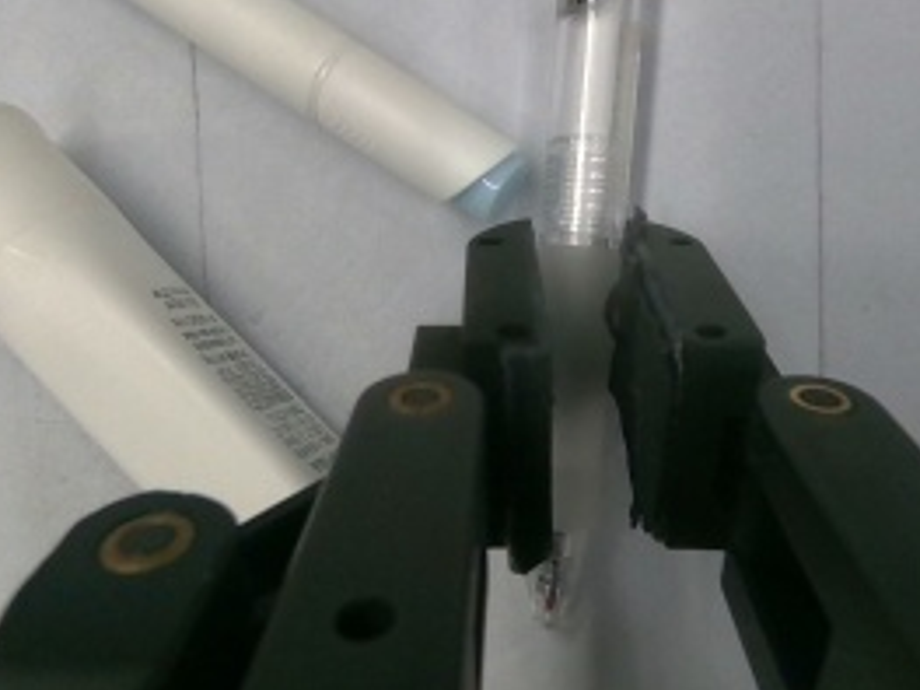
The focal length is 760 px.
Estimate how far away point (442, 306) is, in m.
0.115
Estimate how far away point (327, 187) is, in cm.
11.6
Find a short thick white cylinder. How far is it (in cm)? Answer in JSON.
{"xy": [208, 429], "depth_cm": 9.9}
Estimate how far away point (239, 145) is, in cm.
11.8
